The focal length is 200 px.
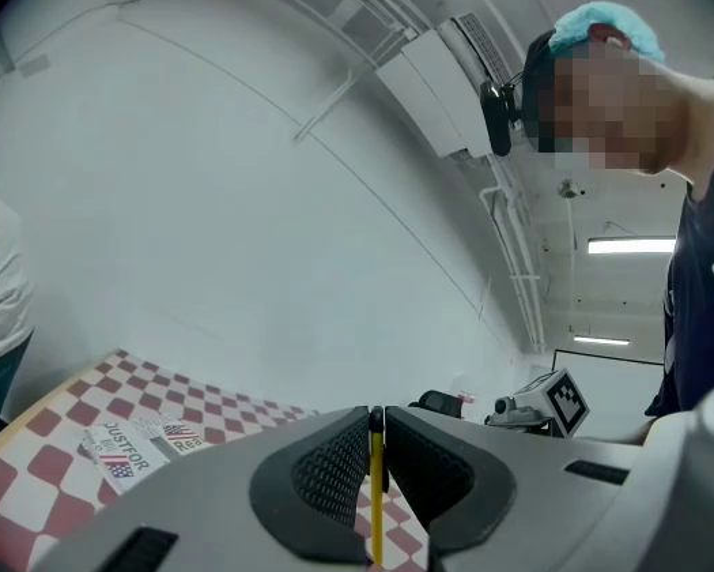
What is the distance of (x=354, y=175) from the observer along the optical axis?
4.052ft

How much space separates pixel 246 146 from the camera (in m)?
0.861

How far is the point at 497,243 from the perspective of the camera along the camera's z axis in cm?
273.9

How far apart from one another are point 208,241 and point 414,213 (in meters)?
1.388

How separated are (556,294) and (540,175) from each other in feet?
9.456

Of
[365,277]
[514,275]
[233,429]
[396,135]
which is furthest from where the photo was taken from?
[514,275]

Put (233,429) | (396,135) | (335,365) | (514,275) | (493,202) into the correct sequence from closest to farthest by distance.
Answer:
(233,429) < (335,365) < (396,135) < (493,202) < (514,275)

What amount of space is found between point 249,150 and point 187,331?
2.863ft

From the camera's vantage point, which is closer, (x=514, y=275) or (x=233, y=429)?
(x=233, y=429)

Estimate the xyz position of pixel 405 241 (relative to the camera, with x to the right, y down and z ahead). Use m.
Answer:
(0.362, -0.335, 1.498)

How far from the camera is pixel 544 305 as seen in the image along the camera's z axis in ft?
10.382

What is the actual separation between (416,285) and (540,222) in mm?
2421

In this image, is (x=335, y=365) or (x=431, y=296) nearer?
(x=335, y=365)

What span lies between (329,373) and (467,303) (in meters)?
1.707

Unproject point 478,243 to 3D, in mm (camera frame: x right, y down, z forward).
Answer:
(1480, -554, 2273)

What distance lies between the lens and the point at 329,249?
113.2 centimetres

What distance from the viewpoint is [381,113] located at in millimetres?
1402

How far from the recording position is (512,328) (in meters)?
3.251

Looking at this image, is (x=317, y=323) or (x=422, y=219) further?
(x=422, y=219)

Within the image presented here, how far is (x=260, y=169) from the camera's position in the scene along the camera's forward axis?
90.7 centimetres

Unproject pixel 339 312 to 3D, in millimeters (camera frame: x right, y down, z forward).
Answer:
(-102, 150, 1157)

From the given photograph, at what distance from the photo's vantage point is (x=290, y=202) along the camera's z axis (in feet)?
3.290

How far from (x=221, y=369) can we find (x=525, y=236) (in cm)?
273.6
